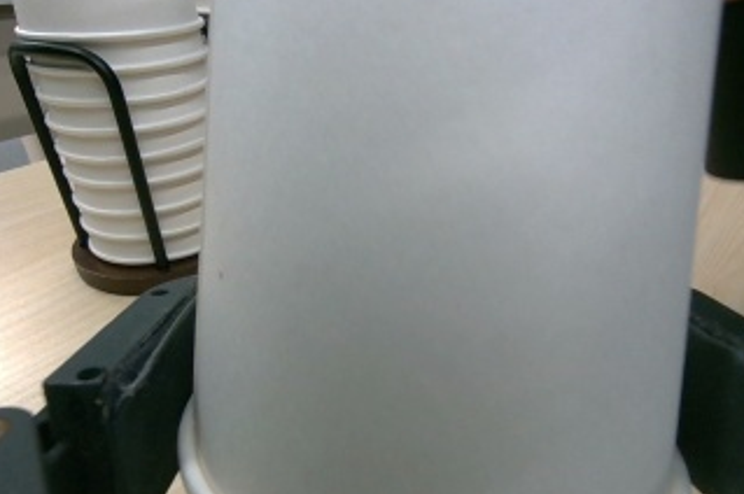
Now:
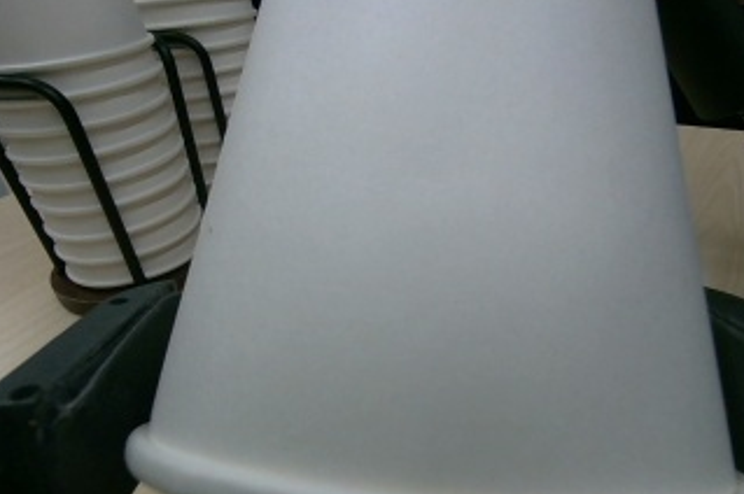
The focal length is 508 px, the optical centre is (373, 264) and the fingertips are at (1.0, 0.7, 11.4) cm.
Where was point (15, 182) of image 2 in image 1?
[50, 150]
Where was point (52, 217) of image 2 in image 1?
[83, 189]
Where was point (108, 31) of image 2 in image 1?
[161, 9]
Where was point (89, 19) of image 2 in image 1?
out of view
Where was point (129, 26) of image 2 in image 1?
[182, 7]
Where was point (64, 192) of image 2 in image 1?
[98, 164]
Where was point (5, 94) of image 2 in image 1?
[53, 61]
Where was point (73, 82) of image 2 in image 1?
[121, 56]
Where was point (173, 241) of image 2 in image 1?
[198, 225]
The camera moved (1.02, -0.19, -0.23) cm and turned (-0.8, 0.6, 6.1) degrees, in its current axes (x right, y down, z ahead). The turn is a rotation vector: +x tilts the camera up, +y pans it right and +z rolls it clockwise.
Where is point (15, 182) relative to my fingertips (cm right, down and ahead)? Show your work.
Match in image 1: (50, 150)
Lens distortion: small, but the shift is too small to rely on once the turn is undone
Estimated depth ~ 26.6 cm
Right of the camera ~ -19.0 cm
Down from the camera ~ -4.3 cm
From the fingertips = (right, down, depth) - fingertips = (-19.0, -4.3, 26.6) - (1.0, 0.7, 11.4) = (-20.0, -5.0, 15.2) cm
If I closed now, would that point be between the fingertips? no
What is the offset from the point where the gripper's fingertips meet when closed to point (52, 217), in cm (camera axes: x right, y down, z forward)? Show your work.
Match in image 1: (83, 189)
Lens distortion: small
With the camera's turn undone = (83, 189) rotated by (0.8, -0.6, -6.1) degrees = (69, 213)
Disparity in x = 69 - 52 = 17 px
Pixels from centre = 69 - 373 = -304 px
Depth = (focal length * move right - pixels from centre * move ahead) / disparity = (508 * 1.02 - (-304) * (-0.23)) / 17 = (518.16 - 69.92) / 17 = 448.24 / 17 = 26.4 cm
Right of the camera = (x - centre x) * depth / focal length = (52 - 373) * 26.4 / 508 = -16.7 cm
Down from the camera = (y - centre y) * depth / focal length = (217 - 264) * 26.4 / 508 = -2.4 cm
From the fingertips = (right, down, depth) - fingertips = (-16.7, -2.4, 26.4) - (1.0, 0.7, 11.4) = (-17.7, -3.1, 15.0) cm
If I closed now, would that point be between the fingertips? no
